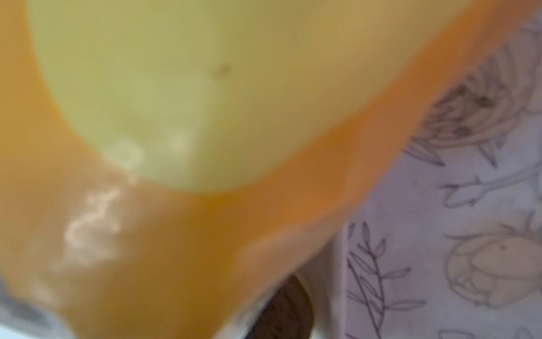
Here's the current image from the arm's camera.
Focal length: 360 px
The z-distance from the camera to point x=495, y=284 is 9.9 centimeters.
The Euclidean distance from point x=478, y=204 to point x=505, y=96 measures 2.2 centimeters.
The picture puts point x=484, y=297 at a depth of 10.0 centimeters.
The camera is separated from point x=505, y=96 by 8.5 centimeters.
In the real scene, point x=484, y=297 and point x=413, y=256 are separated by 1.6 centimeters, point to point.
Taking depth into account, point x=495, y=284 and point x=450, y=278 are 0.8 centimeters apart.
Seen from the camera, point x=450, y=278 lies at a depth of 10.0 centimeters.
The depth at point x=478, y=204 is 9.3 centimeters.
